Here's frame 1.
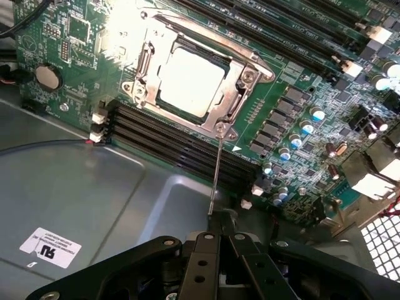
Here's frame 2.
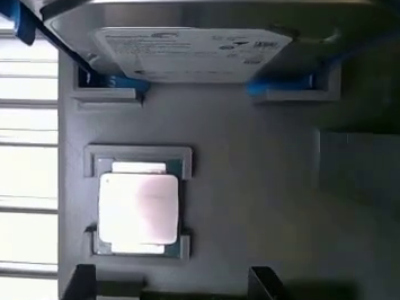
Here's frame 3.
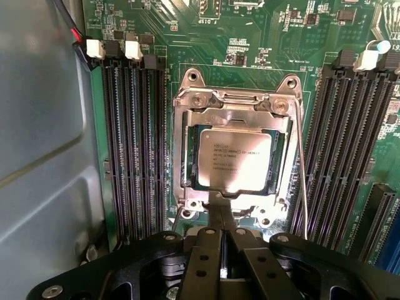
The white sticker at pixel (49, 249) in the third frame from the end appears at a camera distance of 151 millimetres.
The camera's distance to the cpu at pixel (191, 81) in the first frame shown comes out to 177 millimetres.
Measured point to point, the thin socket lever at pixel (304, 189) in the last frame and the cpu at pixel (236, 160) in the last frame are 50 millimetres apart.
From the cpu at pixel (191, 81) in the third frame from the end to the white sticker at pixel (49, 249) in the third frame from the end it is 144 millimetres.
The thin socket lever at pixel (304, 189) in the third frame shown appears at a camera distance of 158 millimetres.
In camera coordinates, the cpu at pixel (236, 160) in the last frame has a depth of 150 millimetres.
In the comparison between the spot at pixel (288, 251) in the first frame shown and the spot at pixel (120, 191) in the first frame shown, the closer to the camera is the spot at pixel (288, 251) in the first frame shown.
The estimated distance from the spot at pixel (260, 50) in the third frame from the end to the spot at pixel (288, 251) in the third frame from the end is 126 millimetres.
